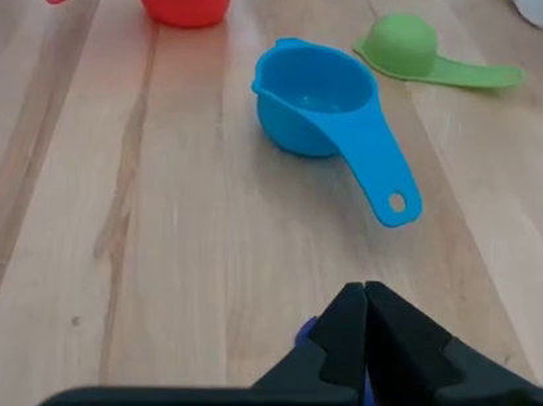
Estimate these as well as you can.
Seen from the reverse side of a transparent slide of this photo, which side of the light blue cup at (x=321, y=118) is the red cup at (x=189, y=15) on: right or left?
right
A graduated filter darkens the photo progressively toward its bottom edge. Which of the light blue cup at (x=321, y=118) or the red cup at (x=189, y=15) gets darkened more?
the light blue cup
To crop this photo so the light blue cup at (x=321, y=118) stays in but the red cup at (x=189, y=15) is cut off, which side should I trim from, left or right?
left
